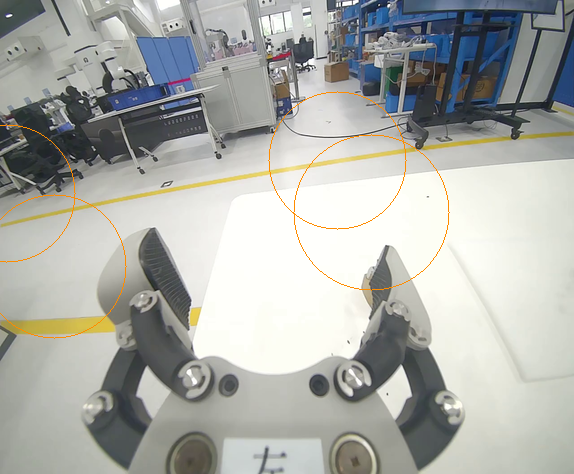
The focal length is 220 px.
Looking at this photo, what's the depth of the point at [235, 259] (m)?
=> Roughly 0.38 meters
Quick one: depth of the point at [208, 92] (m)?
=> Roughly 2.52 meters
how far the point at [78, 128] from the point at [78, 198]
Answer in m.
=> Roughly 1.20 meters
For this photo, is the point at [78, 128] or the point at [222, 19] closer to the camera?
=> The point at [222, 19]
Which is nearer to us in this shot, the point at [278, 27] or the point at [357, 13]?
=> The point at [357, 13]
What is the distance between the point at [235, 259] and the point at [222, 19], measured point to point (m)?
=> Roughly 3.33 meters
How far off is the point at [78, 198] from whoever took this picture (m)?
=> Roughly 2.47 meters
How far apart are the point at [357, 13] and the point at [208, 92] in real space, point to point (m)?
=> Roughly 4.00 meters
